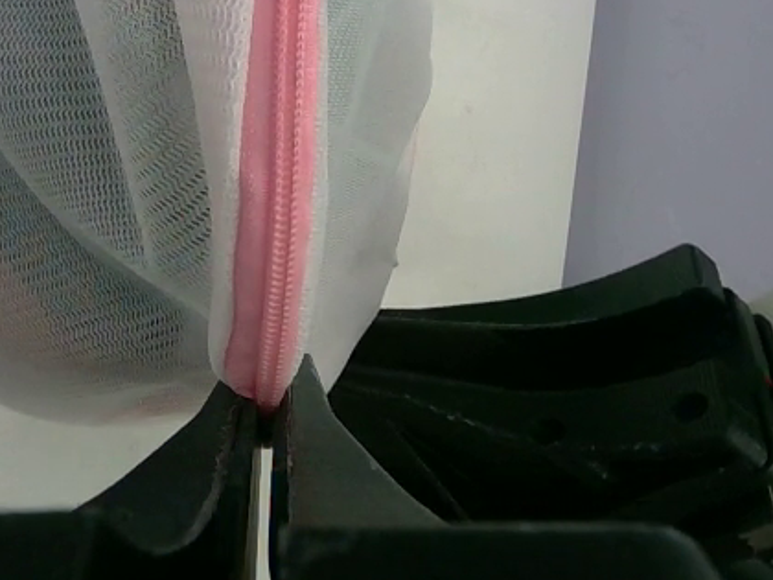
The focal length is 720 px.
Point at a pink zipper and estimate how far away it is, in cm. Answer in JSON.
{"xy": [278, 144], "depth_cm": 11.6}
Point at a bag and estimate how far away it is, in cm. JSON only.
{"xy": [118, 52], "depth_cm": 12.9}
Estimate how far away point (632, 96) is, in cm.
70.0
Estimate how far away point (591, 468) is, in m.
0.168
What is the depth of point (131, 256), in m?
0.145
